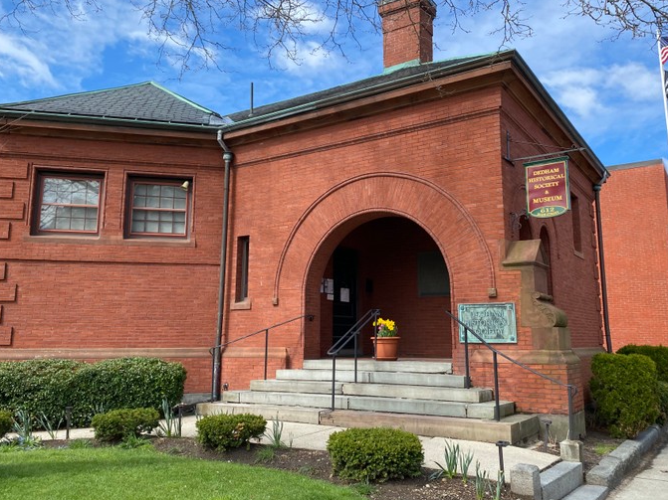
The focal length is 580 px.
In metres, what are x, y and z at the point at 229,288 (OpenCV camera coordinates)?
(-2.21, 0.82, 12.37)

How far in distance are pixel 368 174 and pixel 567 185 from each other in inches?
137

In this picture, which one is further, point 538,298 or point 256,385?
point 256,385

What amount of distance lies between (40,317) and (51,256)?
47.7 inches

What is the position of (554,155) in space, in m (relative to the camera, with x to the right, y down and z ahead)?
(3.66, -1.58, 9.58)

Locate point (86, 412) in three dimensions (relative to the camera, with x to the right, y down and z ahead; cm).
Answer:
(-418, 273, 996)

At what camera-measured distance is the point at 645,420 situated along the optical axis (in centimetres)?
906

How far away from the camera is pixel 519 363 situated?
325 inches

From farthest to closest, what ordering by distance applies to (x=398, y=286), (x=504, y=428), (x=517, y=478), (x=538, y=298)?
(x=398, y=286)
(x=538, y=298)
(x=504, y=428)
(x=517, y=478)

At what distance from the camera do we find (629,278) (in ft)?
68.2

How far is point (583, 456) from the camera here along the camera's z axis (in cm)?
753

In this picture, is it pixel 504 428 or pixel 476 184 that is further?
pixel 476 184

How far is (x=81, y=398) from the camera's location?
9.96m

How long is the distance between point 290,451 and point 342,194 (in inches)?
210

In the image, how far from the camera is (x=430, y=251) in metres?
13.1

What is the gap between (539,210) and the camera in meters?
9.22

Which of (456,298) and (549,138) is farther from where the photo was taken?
(549,138)

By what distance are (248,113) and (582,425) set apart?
35.8ft

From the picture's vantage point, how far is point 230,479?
5683mm

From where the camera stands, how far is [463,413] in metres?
8.02

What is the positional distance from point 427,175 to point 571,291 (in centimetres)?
457

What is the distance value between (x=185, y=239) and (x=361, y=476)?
8.03m

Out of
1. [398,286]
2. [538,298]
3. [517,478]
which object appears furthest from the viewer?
[398,286]
